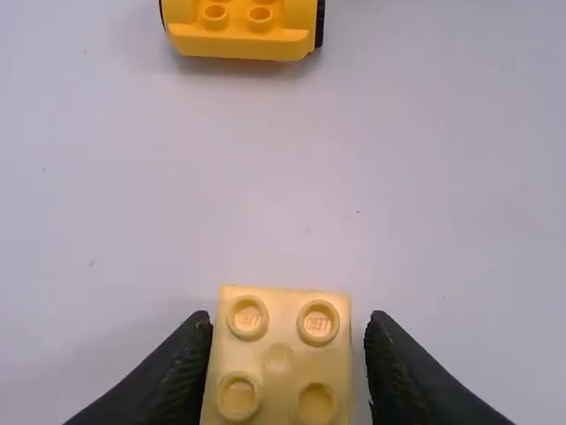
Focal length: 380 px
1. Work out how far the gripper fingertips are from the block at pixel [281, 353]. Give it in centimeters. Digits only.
1.0
